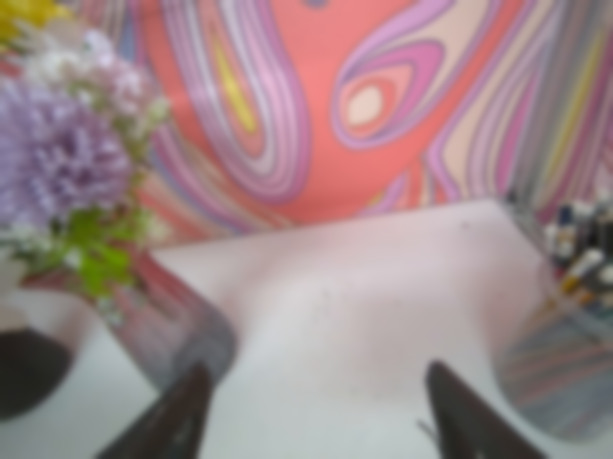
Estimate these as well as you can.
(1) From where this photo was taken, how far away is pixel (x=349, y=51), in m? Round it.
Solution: about 0.37 m
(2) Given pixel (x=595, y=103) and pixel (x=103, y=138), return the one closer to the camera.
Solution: pixel (x=103, y=138)
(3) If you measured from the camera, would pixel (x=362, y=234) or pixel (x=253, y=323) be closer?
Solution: pixel (x=253, y=323)
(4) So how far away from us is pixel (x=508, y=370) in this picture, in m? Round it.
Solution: about 0.23 m
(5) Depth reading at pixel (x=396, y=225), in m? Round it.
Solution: about 0.45 m
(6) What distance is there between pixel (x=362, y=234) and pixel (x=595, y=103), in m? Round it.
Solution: about 0.33 m
